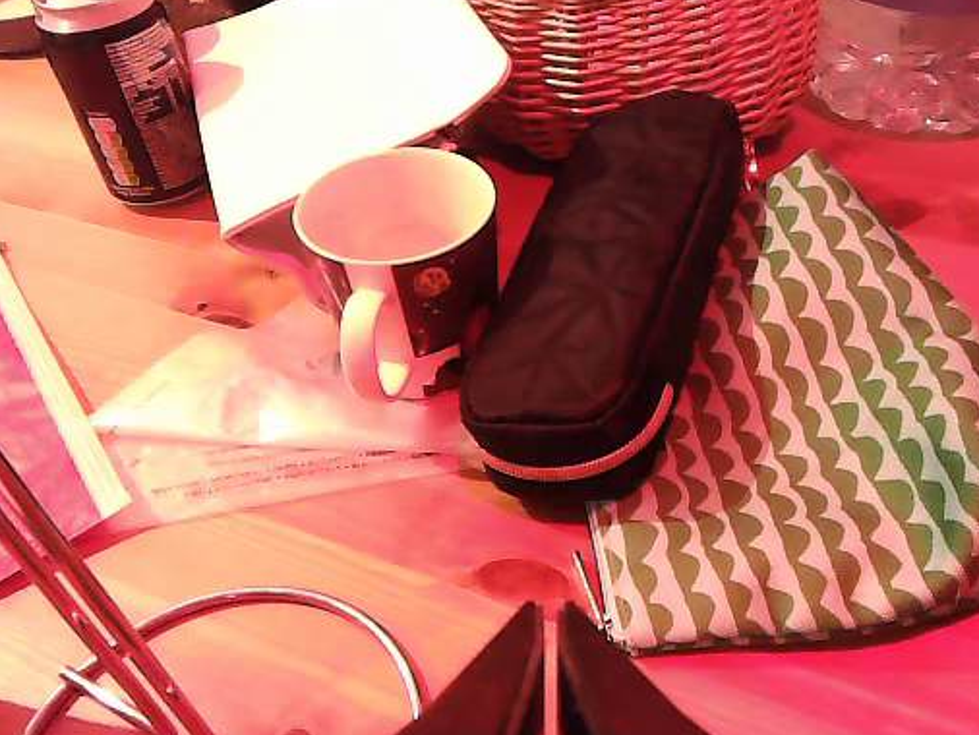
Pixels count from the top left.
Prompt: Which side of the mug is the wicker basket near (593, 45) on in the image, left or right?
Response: right

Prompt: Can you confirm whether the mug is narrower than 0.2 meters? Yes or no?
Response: yes

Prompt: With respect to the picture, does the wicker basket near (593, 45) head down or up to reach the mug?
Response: down

